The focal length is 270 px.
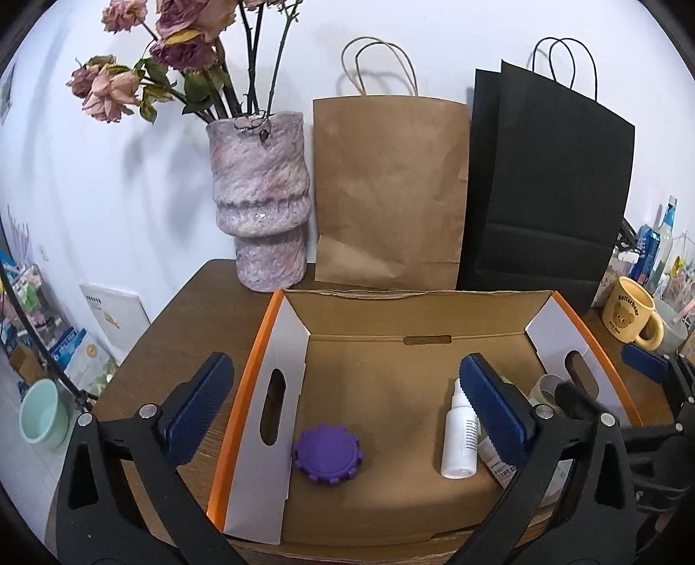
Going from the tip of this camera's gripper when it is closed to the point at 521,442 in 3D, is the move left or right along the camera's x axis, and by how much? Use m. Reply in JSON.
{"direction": "right", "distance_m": 0.050}

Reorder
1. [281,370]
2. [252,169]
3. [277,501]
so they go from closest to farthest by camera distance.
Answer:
[277,501] → [281,370] → [252,169]

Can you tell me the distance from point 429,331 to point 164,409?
274 millimetres

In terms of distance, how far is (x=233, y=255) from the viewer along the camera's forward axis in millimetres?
471

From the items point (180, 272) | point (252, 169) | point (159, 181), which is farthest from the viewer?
point (180, 272)

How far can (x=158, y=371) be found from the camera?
0.239 m

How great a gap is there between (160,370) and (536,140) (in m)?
0.504

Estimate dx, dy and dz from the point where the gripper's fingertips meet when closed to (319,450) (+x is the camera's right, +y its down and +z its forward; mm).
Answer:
(-20, 97, 39)

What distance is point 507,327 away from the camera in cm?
28.5

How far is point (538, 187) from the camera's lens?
244mm

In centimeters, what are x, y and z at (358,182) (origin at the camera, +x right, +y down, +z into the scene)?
(1.6, -11.9, 32.7)

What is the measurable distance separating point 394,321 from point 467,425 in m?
0.137

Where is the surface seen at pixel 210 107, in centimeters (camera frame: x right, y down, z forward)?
(-16.1, -19.8, 24.1)

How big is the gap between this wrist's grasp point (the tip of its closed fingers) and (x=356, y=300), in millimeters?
137

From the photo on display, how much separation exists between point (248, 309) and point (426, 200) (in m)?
0.271

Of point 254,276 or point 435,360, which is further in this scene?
point 254,276

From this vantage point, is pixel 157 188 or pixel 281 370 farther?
pixel 157 188

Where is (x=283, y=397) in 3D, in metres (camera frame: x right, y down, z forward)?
(-0.052, 0.102, 0.203)

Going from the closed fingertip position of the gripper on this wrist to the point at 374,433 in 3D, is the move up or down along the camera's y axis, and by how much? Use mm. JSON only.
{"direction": "down", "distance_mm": 101}

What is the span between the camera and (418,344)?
28.8 centimetres

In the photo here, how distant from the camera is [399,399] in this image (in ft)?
0.752

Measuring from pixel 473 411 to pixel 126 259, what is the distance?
0.778 metres

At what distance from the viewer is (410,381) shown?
0.810 feet

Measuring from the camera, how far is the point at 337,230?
37.0 cm

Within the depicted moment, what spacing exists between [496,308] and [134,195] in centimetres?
68.5

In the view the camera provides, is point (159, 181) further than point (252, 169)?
Yes

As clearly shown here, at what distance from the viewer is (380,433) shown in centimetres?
19.9
